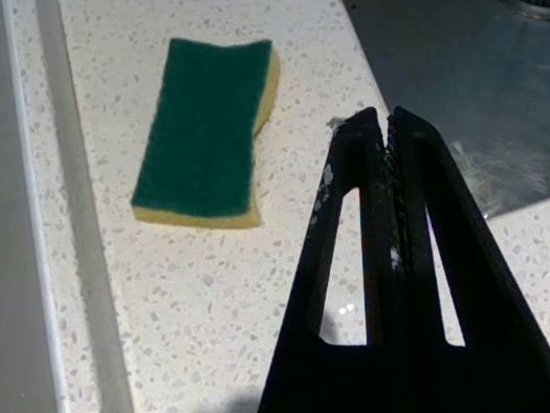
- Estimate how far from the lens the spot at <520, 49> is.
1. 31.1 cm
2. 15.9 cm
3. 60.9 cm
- 3.
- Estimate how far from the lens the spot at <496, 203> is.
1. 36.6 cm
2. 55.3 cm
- 2.
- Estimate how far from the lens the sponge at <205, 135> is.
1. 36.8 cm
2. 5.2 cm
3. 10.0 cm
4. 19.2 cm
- 1.
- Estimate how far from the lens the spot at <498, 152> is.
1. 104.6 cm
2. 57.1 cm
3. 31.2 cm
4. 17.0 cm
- 2.
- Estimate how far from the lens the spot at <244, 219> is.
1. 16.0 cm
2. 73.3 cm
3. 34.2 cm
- 3.
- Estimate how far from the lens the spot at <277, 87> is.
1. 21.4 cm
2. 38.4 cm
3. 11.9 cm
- 2.
